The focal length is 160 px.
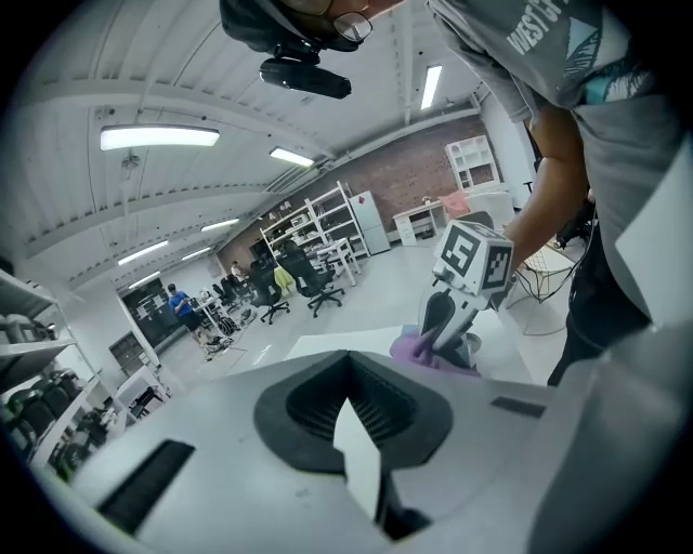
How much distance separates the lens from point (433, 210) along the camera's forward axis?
11.010ft

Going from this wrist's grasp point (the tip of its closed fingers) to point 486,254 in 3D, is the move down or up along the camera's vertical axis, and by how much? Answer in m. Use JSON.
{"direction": "up", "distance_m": 0.073}

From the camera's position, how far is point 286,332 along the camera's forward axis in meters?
2.211

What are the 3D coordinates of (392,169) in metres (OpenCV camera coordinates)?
(1.128, -2.530, 3.490)

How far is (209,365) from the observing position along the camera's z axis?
2.046 meters

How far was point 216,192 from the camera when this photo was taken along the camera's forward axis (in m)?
2.528

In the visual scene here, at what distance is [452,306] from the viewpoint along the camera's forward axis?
20.8cm

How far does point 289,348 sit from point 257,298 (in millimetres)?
1308

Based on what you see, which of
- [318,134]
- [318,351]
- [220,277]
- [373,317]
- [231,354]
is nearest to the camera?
[318,351]

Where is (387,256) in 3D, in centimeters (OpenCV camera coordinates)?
(91.1, -36.7, 354.3)

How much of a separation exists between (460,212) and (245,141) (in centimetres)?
361.1

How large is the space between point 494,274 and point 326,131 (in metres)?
3.609

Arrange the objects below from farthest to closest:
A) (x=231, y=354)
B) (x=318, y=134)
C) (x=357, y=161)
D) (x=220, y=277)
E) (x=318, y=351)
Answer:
1. (x=220, y=277)
2. (x=357, y=161)
3. (x=318, y=134)
4. (x=231, y=354)
5. (x=318, y=351)

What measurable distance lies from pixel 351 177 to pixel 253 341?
13.701 ft

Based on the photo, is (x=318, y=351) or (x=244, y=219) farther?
(x=244, y=219)

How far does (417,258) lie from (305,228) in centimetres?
308.2

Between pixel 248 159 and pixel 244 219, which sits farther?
pixel 244 219

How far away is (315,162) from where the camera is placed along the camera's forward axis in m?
3.484

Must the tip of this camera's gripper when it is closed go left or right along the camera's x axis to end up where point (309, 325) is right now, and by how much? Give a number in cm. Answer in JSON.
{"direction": "left", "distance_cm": 51.9}

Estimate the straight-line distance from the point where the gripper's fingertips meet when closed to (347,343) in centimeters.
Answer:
35.9

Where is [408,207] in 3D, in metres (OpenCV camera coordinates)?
(1.570, -1.663, 3.776)

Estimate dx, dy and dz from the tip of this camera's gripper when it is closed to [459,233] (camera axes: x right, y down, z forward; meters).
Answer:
(0.127, -0.101, 0.058)

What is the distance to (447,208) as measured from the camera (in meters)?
2.557

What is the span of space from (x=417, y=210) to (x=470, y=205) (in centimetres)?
230.1

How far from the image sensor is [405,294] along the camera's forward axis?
194.8 cm

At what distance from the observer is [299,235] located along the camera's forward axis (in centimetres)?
454.8

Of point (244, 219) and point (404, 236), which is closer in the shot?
point (404, 236)
